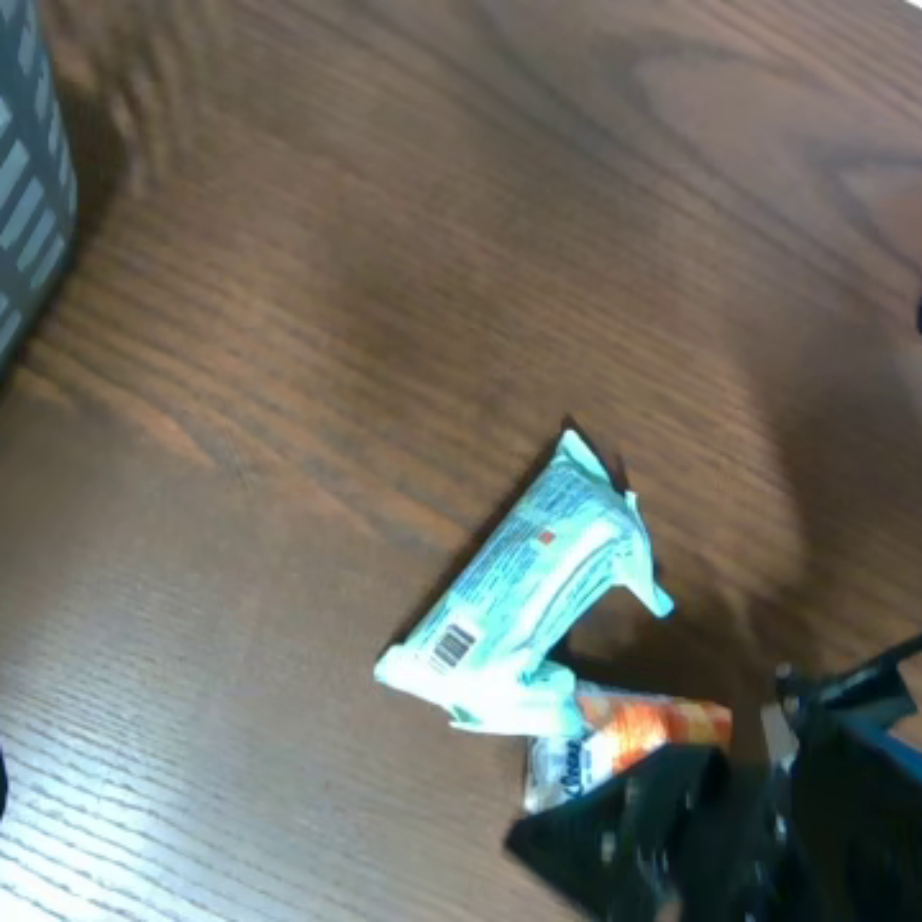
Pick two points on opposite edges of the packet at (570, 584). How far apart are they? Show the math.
Actual size ≈ 11.2 cm
Opposite edges: (455, 726), (637, 504)
Size in pixels = sqrt((637 - 455)^2 + (726 - 504)^2) = 287 px
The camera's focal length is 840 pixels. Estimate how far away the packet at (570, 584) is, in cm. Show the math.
Distance = focal length * actual size / size in pixels = 840 * 11.2 / 287 = 32.8 cm
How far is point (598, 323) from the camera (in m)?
0.371
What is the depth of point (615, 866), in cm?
24.6
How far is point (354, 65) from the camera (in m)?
0.368
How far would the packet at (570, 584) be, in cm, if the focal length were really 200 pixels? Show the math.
Distance = focal length * actual size / size in pixels = 200 * 11.2 / 287 = 7.8 cm
